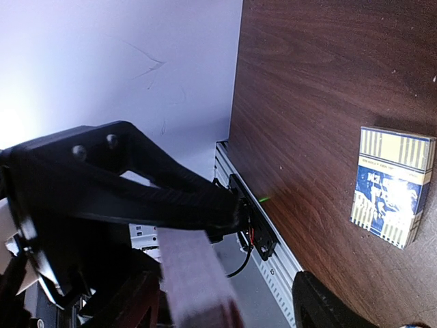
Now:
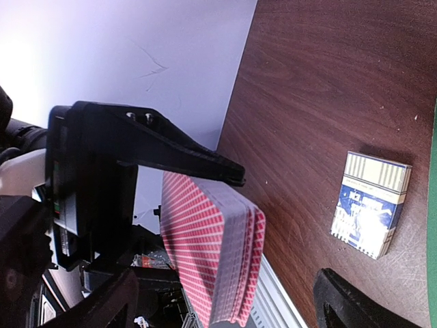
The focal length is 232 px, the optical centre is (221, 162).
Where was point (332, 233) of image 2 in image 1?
[353, 220]
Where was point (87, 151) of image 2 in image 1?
moved
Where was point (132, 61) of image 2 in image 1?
[127, 62]
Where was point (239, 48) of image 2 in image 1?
[235, 30]
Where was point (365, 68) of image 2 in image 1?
[368, 29]
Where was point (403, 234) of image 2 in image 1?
[431, 218]
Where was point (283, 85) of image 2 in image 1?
[284, 61]
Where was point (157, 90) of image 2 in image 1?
[158, 86]
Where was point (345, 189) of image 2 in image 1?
[363, 171]
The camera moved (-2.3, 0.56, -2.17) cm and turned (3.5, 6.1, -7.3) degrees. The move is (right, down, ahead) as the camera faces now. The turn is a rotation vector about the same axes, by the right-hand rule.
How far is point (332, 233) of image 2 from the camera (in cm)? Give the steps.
In image 1: (353, 220)
Lens distortion: too large to triangulate
Depth ≈ 22.0 cm
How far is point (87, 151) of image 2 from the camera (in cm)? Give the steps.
In image 1: it moved, so can't triangulate
Depth ≈ 9.6 cm
